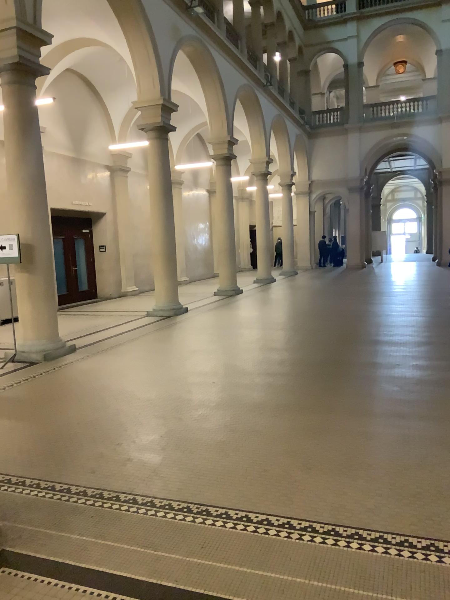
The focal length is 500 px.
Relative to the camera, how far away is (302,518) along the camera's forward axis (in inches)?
110

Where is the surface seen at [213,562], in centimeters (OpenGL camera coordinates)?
(-5, -132, -243)

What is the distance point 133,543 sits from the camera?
2.62 meters

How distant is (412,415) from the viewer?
4223mm

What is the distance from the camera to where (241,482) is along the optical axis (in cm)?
324

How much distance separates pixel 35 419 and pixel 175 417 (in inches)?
50.7

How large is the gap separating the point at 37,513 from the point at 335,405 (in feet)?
8.83

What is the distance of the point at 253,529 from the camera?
2697 mm

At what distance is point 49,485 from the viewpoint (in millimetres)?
3307

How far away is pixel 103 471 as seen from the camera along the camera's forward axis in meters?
3.47

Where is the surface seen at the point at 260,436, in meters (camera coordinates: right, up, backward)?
(0.29, -1.14, -3.99)

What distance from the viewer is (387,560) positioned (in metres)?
2.41

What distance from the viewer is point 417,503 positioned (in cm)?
289

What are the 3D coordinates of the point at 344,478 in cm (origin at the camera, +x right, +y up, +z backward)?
(78, -120, -324)
